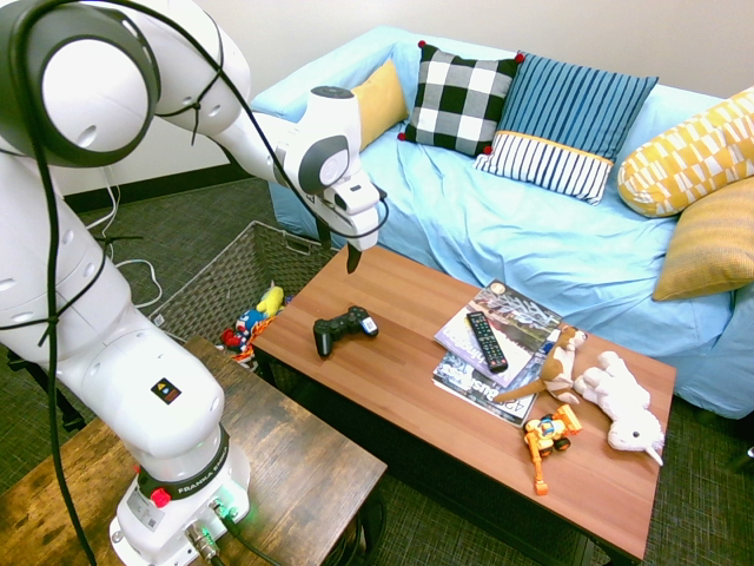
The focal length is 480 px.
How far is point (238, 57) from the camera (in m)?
0.49
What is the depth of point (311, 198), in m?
0.93
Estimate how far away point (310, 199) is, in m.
0.94
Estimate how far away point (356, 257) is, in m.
0.94
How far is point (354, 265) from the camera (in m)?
0.96
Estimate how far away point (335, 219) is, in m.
0.90
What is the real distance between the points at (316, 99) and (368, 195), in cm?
17.5
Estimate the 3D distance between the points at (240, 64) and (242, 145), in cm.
24.1
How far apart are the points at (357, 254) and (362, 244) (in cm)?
7.8
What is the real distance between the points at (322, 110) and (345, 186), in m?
0.14
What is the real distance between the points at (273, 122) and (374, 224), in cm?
23.6
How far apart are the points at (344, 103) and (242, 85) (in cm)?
26.3
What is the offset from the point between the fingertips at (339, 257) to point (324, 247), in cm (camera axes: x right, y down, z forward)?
-3.3, -2.3, 1.2
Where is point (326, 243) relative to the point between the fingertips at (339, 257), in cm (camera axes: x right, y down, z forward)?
-2.8, -3.0, 1.1
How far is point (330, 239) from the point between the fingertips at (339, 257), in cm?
4.4
